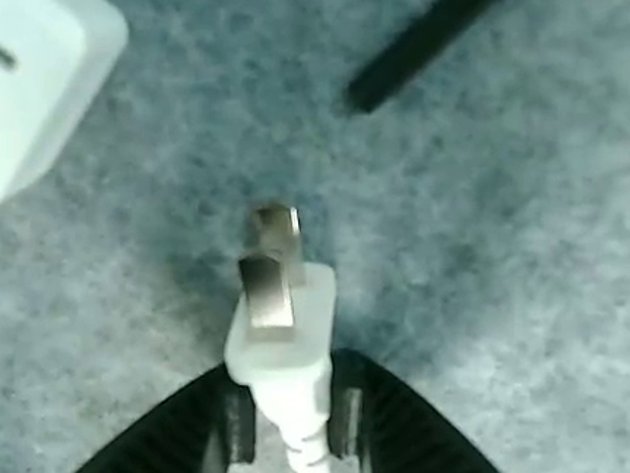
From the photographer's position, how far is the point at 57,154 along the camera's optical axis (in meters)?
0.099

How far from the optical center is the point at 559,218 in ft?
0.305

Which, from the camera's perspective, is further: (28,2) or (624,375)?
(624,375)

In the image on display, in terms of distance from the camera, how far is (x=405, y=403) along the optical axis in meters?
0.102

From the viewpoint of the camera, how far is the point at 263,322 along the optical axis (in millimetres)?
91

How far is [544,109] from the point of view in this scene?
0.086 m

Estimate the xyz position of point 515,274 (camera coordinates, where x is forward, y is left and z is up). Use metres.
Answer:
(0.098, -0.030, -0.006)

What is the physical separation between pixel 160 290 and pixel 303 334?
3.0 centimetres

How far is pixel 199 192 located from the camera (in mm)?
99

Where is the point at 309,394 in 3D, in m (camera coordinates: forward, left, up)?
(0.094, 0.001, -0.023)

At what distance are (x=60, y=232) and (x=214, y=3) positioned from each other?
1.77 inches

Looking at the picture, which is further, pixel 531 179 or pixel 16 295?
pixel 16 295

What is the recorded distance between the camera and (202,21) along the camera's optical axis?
0.284 feet

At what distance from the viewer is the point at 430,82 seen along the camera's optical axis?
0.086 meters

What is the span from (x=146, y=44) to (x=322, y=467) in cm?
7.2

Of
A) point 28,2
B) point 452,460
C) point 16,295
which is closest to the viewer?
point 28,2

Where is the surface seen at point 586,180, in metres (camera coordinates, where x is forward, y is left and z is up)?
(0.090, -0.037, 0.007)

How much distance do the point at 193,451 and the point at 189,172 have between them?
41 mm

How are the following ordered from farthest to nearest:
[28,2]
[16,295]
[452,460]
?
1. [16,295]
2. [452,460]
3. [28,2]

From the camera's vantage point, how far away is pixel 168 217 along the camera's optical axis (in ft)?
0.333

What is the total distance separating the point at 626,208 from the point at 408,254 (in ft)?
0.100

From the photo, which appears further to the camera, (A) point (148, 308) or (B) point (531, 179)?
(A) point (148, 308)
